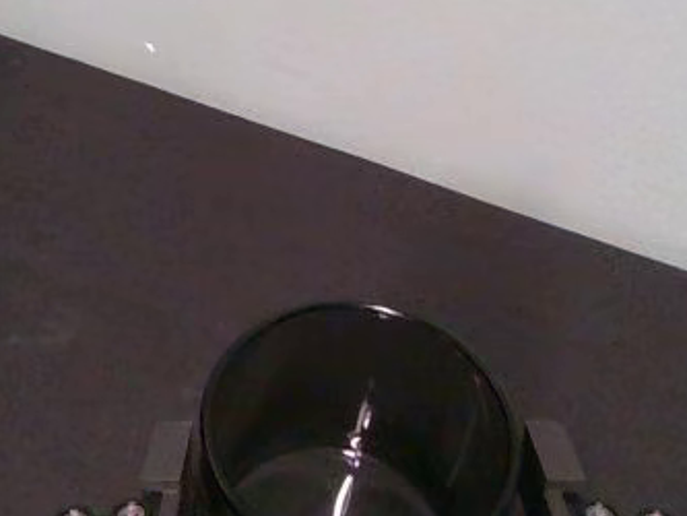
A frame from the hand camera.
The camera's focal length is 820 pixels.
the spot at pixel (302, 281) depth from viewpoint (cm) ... 29
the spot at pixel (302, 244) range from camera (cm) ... 31
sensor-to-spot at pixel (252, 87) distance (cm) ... 36
